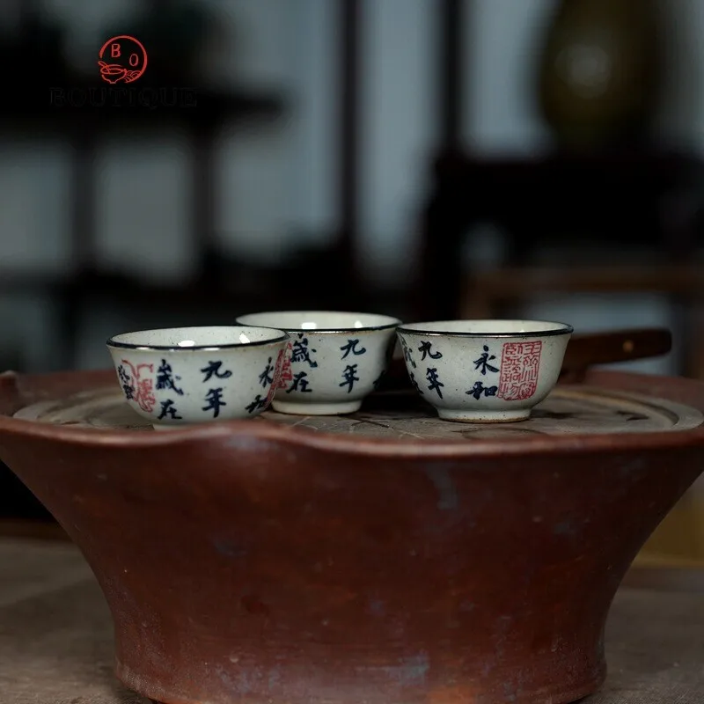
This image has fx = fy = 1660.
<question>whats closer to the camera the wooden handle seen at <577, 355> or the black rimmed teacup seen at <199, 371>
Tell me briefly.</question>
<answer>The black rimmed teacup is closest.</answer>
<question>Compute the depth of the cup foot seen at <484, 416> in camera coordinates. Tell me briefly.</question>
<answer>Its depth is about 0.649 metres.</answer>
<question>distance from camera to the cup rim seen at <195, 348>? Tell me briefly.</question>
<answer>Roughly 0.592 metres.</answer>
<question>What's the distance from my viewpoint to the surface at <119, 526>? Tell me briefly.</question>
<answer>It's 0.594 metres away.</answer>
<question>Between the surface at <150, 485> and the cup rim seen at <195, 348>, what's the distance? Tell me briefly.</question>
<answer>My estimate is 0.053 metres.</answer>
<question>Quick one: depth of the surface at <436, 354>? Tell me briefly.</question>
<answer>The camera is 0.642 metres from the surface at <436, 354>.</answer>
